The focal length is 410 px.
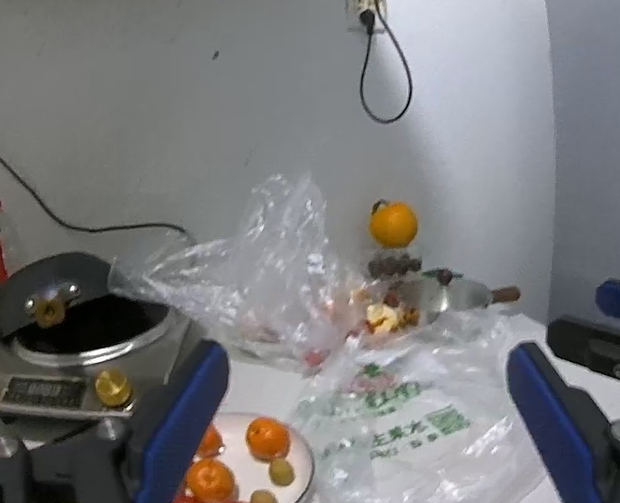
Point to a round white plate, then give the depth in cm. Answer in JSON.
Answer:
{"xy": [299, 495], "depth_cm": 32.4}

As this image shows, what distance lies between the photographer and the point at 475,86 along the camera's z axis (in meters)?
0.885

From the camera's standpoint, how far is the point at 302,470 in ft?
1.171

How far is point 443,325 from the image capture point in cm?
50.4

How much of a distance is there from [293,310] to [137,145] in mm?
489

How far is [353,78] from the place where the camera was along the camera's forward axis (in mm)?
831

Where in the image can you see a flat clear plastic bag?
[419, 448]

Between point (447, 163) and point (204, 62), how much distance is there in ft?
1.955

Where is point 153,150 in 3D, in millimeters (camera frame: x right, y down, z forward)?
(-328, -203, 785)

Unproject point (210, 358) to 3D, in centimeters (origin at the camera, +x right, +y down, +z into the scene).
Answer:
(-2.9, 3.0, 11.1)

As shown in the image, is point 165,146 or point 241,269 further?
point 165,146

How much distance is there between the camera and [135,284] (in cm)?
59.6

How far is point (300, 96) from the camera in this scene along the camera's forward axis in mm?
820

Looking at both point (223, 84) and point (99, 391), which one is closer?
point (99, 391)

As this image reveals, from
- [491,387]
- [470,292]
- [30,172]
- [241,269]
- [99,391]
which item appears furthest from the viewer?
[30,172]

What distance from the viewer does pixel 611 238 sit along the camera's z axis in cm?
62.0

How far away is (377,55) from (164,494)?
0.916m

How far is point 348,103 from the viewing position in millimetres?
841

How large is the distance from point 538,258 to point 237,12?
999mm
